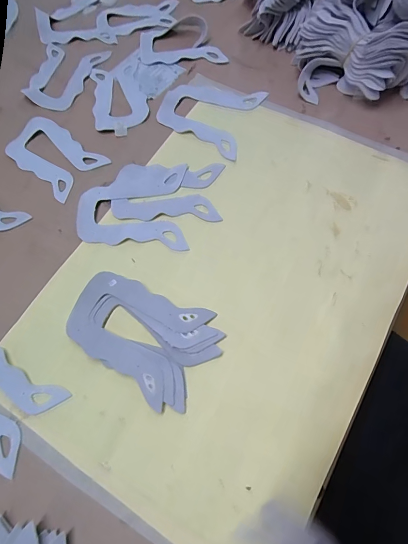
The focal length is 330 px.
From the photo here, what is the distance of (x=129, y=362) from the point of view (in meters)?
0.304

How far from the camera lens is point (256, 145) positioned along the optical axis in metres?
0.405

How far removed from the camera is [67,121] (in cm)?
43.3

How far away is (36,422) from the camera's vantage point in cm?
30.0

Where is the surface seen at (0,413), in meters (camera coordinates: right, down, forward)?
(-0.186, 0.130, 0.305)

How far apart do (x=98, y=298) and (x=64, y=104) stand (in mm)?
287

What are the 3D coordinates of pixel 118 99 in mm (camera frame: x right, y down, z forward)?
(-113, -229, 441)

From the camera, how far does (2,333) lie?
0.331 m

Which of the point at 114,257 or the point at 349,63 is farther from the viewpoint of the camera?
the point at 349,63

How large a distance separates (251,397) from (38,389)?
0.198 m

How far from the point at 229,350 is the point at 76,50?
19.05 inches

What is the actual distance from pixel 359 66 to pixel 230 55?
0.175 m

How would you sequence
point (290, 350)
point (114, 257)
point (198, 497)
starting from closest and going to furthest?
point (198, 497) < point (290, 350) < point (114, 257)

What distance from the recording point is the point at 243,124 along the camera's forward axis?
1.367ft

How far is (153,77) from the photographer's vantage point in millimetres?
460

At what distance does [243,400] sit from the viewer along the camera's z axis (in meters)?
0.301

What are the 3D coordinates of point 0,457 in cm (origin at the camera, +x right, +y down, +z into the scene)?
(-17.7, 16.1, 28.8)

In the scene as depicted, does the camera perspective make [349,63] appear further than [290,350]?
Yes

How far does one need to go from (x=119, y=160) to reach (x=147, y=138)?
4.6 centimetres

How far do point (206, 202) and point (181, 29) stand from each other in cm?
30.2

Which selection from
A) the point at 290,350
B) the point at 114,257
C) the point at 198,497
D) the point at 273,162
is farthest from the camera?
the point at 273,162

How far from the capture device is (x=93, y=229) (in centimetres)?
37.0

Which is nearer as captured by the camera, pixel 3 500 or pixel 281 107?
pixel 3 500
